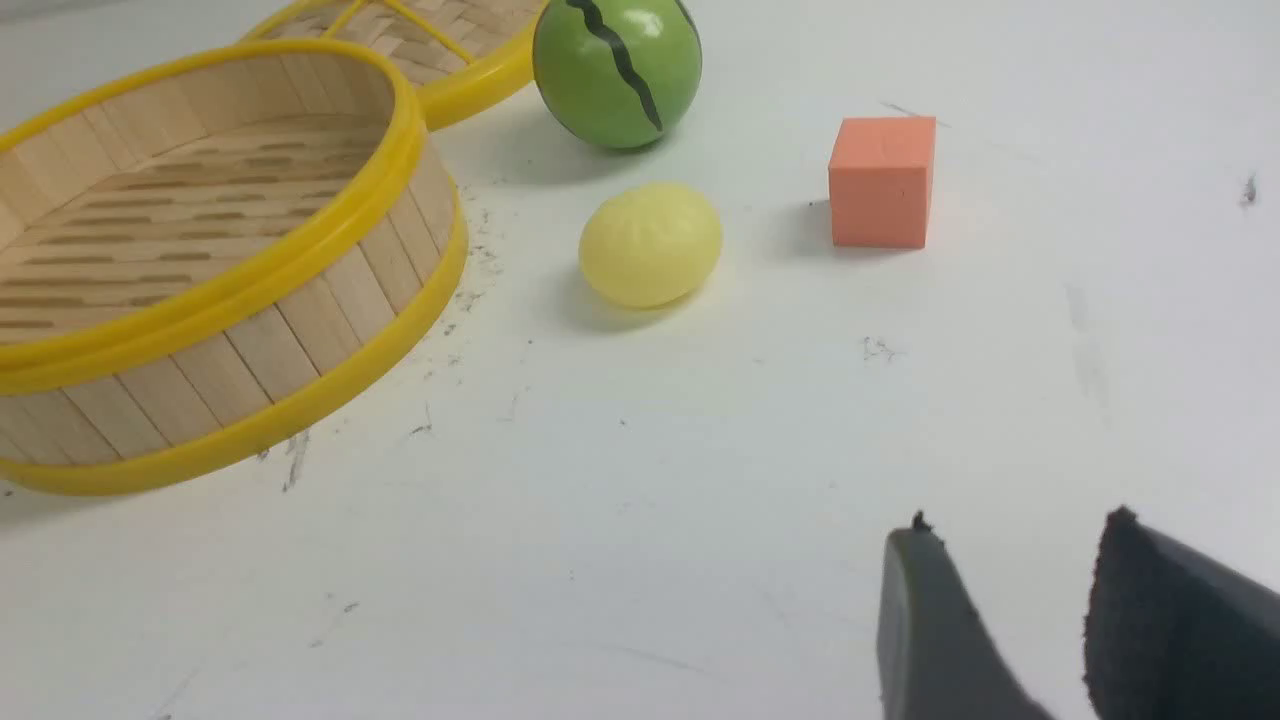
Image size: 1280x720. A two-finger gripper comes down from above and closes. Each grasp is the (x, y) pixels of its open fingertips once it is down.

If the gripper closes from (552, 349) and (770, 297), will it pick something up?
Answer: No

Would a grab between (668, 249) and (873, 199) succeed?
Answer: No

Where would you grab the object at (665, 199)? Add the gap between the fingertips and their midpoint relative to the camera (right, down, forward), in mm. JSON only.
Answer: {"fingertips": [[557, 289], [761, 247]], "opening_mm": 78, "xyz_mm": [0, -40, 336]}

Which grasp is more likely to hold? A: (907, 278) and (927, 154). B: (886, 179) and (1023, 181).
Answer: A

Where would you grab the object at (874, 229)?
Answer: [[792, 223], [981, 202]]

